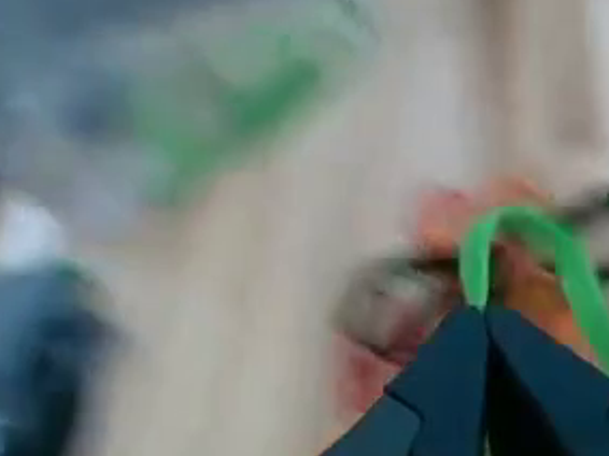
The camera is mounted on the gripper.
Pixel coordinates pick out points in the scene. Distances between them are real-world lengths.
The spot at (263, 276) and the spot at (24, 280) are 0.15m apart.
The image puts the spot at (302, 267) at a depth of 0.38m.
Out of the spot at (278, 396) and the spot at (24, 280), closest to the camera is the spot at (278, 396).
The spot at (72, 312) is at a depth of 0.43m.
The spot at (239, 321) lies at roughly 0.38m from the camera.
